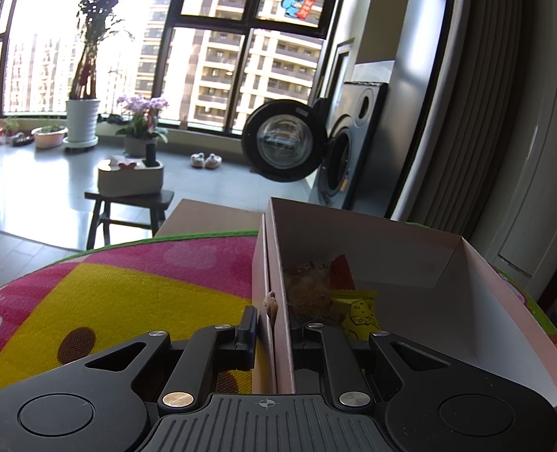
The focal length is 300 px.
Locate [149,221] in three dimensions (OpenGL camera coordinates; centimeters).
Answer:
(-49.5, 2.0, -108.1)

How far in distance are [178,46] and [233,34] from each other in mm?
475

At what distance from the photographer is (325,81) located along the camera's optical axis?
7.206 feet

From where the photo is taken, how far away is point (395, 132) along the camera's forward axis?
0.981 metres

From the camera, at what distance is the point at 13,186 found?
126.3cm

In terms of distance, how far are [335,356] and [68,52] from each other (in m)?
3.208

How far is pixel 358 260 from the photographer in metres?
0.252

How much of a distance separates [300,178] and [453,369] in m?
1.769

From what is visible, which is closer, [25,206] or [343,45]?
[25,206]

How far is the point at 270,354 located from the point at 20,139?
3.113 m

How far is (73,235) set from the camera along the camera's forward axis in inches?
41.10

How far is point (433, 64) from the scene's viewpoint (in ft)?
2.458

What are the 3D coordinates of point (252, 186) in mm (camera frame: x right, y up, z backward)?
(-178, 272, -2042)

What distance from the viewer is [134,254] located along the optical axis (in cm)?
23.1

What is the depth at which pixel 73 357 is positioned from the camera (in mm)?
126

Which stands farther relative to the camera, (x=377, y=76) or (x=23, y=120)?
(x=23, y=120)

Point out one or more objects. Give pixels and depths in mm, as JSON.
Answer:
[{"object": "cartoon cheese", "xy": [359, 317], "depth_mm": 182}, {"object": "pale pink cardboard box", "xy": [477, 296], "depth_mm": 220}, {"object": "bright patchwork cartoon cloth", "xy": [125, 292], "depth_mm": 185}, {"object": "red-edged packet", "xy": [340, 272], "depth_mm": 228}]

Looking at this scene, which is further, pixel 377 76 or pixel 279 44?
pixel 279 44
